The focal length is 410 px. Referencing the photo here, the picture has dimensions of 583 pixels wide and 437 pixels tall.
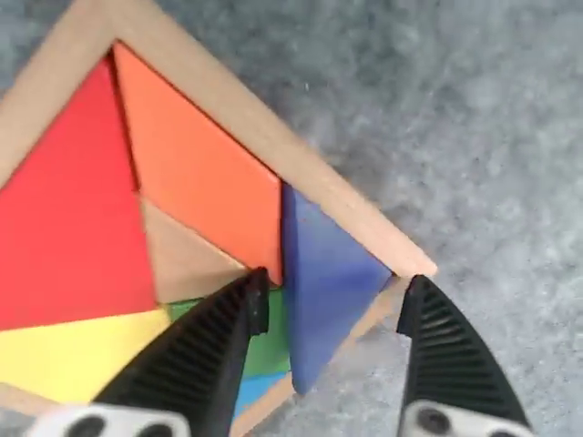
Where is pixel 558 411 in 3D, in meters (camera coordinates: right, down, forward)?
(0.135, 0.101, 0.214)

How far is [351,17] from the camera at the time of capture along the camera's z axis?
3.90 inches

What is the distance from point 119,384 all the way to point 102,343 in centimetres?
4.6

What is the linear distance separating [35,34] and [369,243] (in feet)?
0.320

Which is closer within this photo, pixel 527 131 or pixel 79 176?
pixel 79 176

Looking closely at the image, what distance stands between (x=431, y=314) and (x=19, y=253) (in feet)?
0.339

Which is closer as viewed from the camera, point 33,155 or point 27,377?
point 33,155

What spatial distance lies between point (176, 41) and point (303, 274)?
0.068 metres

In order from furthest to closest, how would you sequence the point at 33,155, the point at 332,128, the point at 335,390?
the point at 335,390 → the point at 332,128 → the point at 33,155

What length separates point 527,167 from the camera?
132 millimetres

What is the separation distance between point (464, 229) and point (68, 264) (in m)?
0.119

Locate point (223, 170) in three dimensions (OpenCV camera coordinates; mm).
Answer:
(-19, -12, 101)

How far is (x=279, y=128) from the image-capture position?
0.099 metres

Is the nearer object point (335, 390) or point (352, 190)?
point (352, 190)

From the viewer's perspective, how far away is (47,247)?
10.2cm

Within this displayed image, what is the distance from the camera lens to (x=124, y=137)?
9.3 centimetres

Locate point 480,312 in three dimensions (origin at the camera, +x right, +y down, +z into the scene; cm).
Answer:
(7.1, 3.7, 16.2)

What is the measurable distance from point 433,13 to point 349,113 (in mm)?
31

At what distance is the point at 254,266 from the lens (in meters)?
0.118

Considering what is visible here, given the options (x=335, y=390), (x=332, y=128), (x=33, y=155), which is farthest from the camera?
(x=335, y=390)

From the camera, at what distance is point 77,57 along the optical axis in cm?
8.2

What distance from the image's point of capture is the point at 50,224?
99 mm

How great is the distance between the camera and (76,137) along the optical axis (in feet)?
0.297
